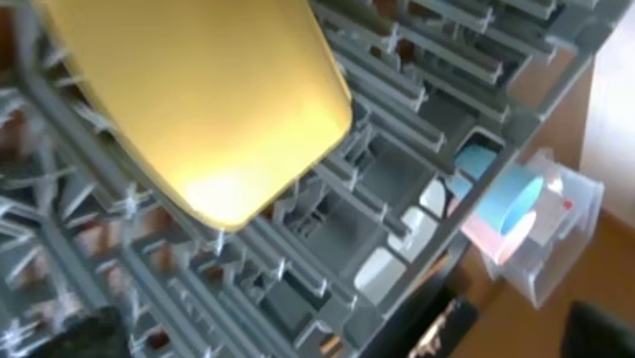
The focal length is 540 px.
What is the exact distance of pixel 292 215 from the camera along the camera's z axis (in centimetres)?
40.4

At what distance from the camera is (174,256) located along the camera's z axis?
344 mm

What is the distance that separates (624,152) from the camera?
981mm

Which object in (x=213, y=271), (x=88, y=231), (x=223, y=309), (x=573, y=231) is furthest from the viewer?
(x=573, y=231)

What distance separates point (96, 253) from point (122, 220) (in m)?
0.03

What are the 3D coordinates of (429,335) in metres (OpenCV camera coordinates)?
(0.191, 0.264, 0.917)

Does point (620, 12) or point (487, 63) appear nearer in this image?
point (487, 63)

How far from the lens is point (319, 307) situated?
41.5 cm

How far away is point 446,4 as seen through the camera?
0.27m

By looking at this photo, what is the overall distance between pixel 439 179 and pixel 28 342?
11.05 inches

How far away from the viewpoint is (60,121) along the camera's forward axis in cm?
20.8

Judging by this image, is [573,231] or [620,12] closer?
[620,12]

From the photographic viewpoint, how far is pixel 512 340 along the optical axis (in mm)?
1212

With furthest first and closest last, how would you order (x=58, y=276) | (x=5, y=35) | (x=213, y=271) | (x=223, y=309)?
(x=213, y=271), (x=223, y=309), (x=58, y=276), (x=5, y=35)

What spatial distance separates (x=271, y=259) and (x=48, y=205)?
0.461 feet

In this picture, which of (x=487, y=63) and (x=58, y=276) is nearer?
(x=58, y=276)

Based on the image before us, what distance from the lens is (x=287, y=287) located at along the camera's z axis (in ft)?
1.42

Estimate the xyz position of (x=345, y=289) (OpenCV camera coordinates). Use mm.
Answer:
(21, 81, 401)

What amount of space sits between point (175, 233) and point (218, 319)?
64 millimetres

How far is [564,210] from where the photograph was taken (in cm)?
77.9

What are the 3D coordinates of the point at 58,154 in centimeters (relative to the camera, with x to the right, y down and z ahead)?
(-10.6, -1.1, 22.5)

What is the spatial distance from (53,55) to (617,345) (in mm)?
207

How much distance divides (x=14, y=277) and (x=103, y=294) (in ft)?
0.17
